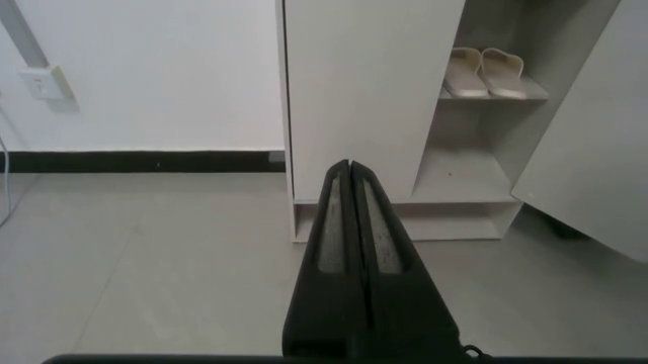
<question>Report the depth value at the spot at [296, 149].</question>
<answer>66.1 centimeters</answer>
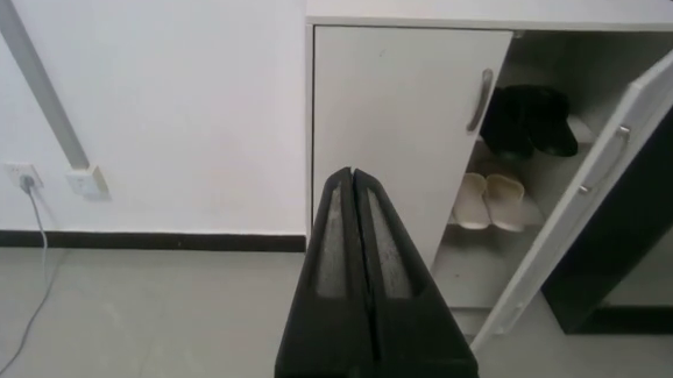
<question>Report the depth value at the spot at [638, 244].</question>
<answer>89.0 centimeters</answer>
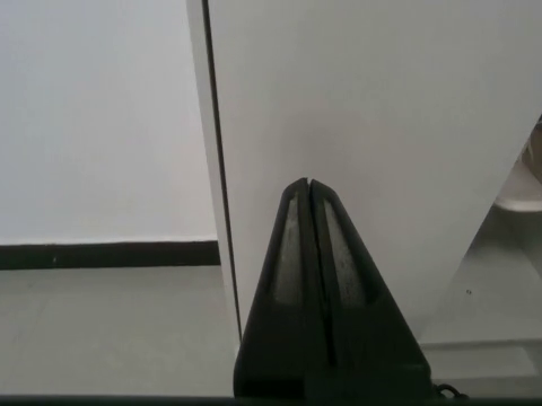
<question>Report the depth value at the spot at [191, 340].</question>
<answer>72.6 centimeters</answer>
